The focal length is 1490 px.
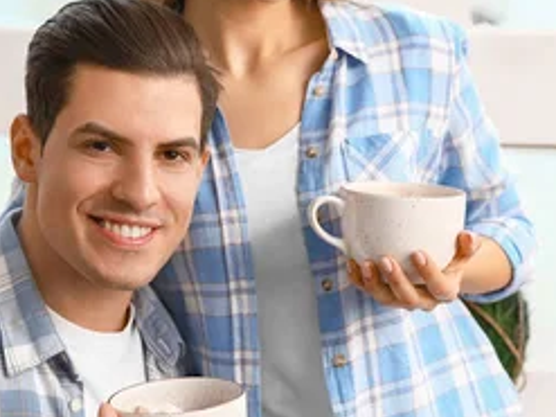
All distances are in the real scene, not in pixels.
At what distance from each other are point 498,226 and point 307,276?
0.68ft

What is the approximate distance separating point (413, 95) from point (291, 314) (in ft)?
0.83

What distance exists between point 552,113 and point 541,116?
15 mm

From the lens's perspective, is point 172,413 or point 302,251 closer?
point 172,413

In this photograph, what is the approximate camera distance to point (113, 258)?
47.7 inches

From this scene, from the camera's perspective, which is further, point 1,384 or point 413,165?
point 413,165

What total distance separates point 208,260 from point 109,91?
22 cm

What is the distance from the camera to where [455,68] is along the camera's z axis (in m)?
1.50

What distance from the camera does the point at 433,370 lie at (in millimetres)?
1446

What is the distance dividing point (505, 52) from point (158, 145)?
89 centimetres

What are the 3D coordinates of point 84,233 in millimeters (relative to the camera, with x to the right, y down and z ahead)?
(-158, 20, 1217)

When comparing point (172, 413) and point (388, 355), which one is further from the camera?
point (388, 355)

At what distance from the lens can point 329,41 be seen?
1.45m

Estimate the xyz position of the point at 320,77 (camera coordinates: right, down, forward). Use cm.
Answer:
(4, -12, 142)

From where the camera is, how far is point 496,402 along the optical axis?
4.88 feet

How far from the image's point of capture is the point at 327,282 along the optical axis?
1375 millimetres

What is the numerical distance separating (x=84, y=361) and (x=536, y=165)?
3.53 feet

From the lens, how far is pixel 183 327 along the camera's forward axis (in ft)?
4.59

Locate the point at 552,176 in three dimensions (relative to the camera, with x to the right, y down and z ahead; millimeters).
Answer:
(399, -46, 2183)

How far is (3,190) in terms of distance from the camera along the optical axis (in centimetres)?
220

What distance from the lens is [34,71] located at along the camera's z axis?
1275 millimetres
